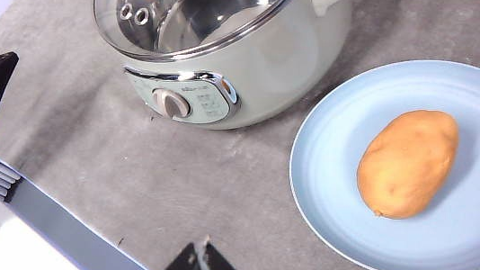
[INFO] lens-to-potato distance: 306mm
[INFO] physical length of the potato: 95mm
[INFO] depth reading for the plate: 369mm
